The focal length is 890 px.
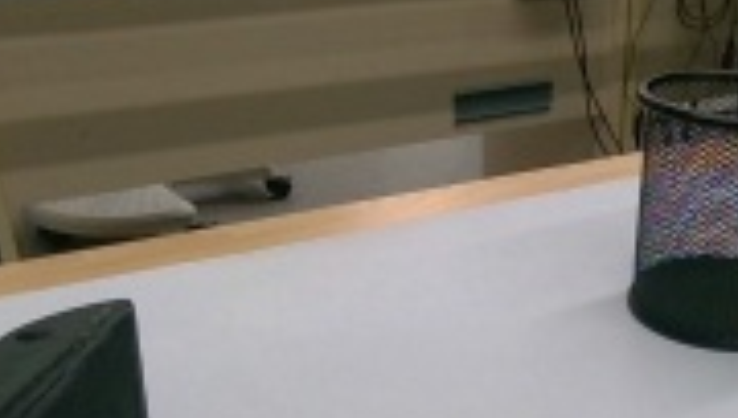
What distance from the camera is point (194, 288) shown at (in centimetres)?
44.0

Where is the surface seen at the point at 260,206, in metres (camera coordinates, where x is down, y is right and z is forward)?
(-0.002, -0.258, 2.220)

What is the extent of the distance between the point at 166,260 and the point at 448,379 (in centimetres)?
23.5

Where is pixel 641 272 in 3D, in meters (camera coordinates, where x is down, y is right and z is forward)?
(0.028, 0.119, 0.378)

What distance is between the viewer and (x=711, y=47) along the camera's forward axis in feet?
5.899

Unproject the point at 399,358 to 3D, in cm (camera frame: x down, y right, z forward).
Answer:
(6.2, 1.3, 36.7)

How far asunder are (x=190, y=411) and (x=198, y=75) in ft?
3.972

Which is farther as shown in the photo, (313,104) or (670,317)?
(313,104)

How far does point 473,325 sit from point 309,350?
72 mm

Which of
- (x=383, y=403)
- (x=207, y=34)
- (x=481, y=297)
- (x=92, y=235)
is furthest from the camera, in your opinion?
(x=92, y=235)

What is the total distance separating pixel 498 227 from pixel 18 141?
1.128 m

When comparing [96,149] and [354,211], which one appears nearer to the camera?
[354,211]

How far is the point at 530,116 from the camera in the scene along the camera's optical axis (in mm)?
1739

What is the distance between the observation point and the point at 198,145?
1543mm

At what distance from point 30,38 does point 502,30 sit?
0.787 metres

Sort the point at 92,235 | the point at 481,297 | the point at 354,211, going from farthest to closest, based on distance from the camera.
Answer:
the point at 92,235, the point at 354,211, the point at 481,297

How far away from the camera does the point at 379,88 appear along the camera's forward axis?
1611 millimetres

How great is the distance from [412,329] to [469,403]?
6.5cm

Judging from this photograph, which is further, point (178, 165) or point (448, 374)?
point (178, 165)

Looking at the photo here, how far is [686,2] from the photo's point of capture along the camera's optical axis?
5.763 feet

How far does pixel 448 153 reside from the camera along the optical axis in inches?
97.96

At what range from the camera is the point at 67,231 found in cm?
202.1

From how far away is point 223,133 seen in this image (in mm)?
1548
